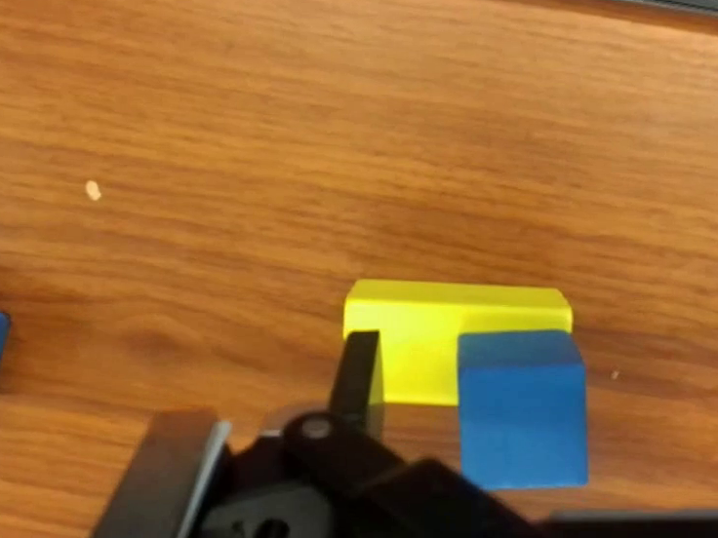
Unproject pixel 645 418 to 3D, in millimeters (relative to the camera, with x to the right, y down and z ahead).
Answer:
(90, 47, 215)

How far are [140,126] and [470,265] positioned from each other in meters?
0.107

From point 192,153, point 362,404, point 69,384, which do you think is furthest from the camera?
point 69,384

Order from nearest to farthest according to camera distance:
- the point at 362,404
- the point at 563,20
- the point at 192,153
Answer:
1. the point at 362,404
2. the point at 563,20
3. the point at 192,153

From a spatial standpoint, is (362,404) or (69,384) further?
(69,384)

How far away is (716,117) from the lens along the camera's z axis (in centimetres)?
19.4

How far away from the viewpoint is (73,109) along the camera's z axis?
228mm

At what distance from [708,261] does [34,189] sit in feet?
0.675

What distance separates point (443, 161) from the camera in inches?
8.30

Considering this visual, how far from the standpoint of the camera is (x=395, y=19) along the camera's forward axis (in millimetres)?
206

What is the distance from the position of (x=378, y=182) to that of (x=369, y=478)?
131 mm

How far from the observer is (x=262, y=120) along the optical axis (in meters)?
0.218

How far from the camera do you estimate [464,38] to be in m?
0.203

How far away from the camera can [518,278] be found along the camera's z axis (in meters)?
0.214

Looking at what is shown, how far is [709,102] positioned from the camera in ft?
0.637

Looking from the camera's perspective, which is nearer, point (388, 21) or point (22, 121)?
point (388, 21)

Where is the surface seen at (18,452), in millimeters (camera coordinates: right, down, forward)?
(-111, 61, 253)

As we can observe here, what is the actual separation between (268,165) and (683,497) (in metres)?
0.167

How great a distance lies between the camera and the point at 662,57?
7.64 inches

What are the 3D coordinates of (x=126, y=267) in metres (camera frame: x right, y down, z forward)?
(-0.071, 0.000, 0.234)

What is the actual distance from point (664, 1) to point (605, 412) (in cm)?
74.6

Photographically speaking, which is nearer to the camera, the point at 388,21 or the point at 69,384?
the point at 388,21

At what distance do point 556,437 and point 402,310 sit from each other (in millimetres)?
53
